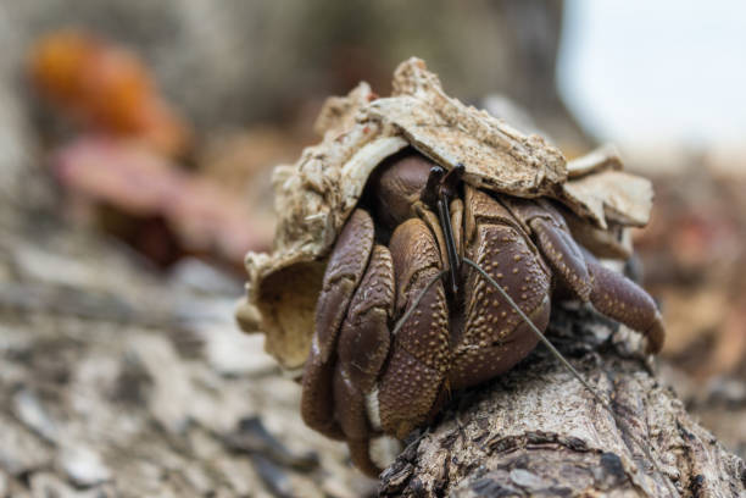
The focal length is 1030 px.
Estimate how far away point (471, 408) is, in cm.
16.7
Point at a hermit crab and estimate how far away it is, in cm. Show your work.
Location: (432, 256)
Edge pixels: (249, 330), (644, 180)
Span in the image = sqrt((644 - 249)^2 + (330 - 180)^2) = 423 px
True span: about 6.9 cm
Distance = focal length * true span / span in the image = 1030 * 6.9 / 423 = 16.8 cm
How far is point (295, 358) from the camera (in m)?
0.194
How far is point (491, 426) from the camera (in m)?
0.159
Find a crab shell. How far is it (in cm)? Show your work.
Location: (445, 145)
Edge pixels: (248, 255), (613, 149)
Span in the image = sqrt((613 - 248)^2 + (255 - 149)^2) = 380 px
True span: about 6.6 cm
Distance = focal length * true span / span in the image = 1030 * 6.6 / 380 = 17.9 cm
